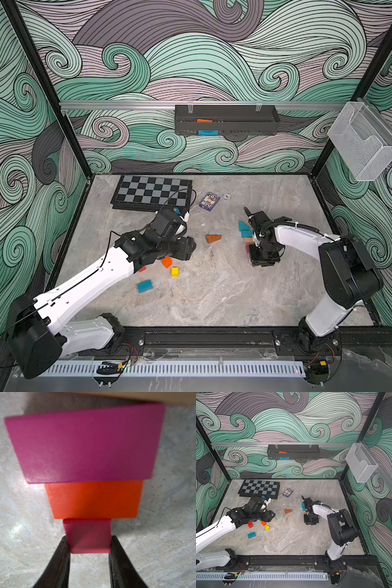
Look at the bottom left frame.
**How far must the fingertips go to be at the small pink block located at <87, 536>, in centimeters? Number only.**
2.1

